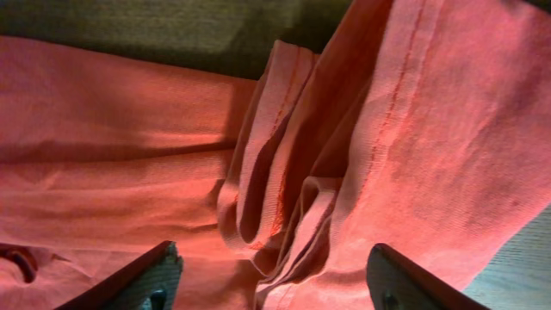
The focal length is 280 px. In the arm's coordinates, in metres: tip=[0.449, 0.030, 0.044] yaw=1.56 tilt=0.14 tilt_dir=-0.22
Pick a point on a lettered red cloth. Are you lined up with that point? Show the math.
Lettered red cloth: at (164, 136)
Spot straight below the gripper: (274, 211)
Error right in the image ≈ -0.045 m
Error up in the image ≈ 0.027 m
Image right, in the arm's axes = (cos(yaw), sin(yaw)) = (cos(1.56), sin(1.56)) = (0.011, 1.000)
Image up, in the arm's axes = (-sin(yaw), cos(yaw)) = (-1.000, 0.011)
Move = error right × image right + error up × image up = -0.045 × (0.011, 1.000) + 0.027 × (-1.000, 0.011) = (-0.027, -0.045) m
New position = tip + move = (0.449, 0.030) + (-0.027, -0.045) = (0.422, -0.015) m
Distance to move = √((-0.027)² + (-0.045)²) = 0.052 m
Lined up (within 0.02 m)? 0.052 ≥ 0.02, so no
